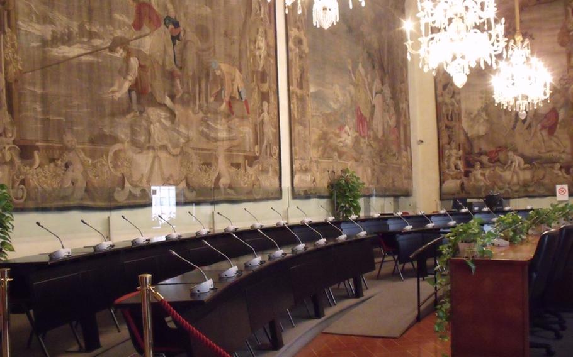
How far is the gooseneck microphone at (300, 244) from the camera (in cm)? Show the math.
Edge pixels: (285, 223), (295, 253)
Real size across the view ≈ 40.7 cm
Size in the image = √((295 - 285)² + (253 - 223)²) = 32 px
Focal length ≈ 540 px
Depth = focal length · real size / size in the image = 540 · 40.7 / 32 = 686.8 cm
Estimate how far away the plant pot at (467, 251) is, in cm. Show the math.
Edge pixels: (458, 250), (475, 250)
Real size across the view ≈ 14.4 cm
Size in the image = 475 - 458 = 17 px
Depth = focal length · real size / size in the image = 540 · 14.4 / 17 = 457.4 cm
